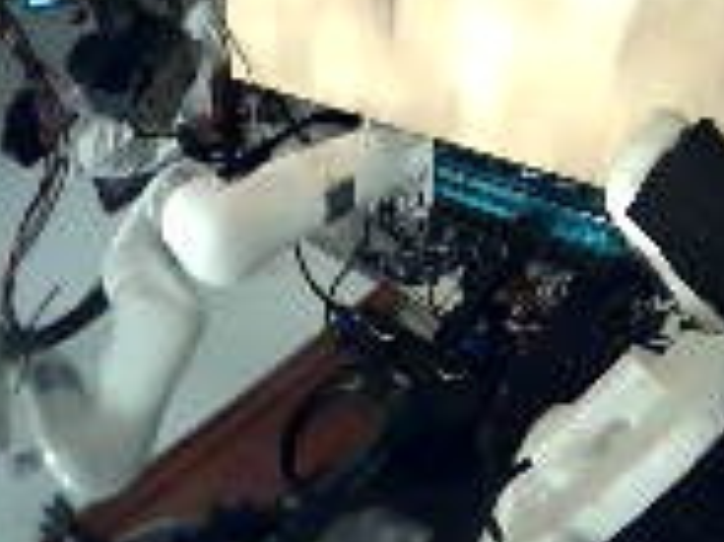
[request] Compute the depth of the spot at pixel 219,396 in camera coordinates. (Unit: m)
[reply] 1.669 m from the camera.
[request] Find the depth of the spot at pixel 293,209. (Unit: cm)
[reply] 40.6 cm.
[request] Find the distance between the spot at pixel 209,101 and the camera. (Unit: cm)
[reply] Close to 132.5 cm.
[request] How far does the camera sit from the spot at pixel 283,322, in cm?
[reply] 190.6 cm.
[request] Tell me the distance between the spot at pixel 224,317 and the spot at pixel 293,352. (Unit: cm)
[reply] About 40.7 cm, straight-line.
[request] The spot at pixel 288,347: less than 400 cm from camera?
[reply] yep
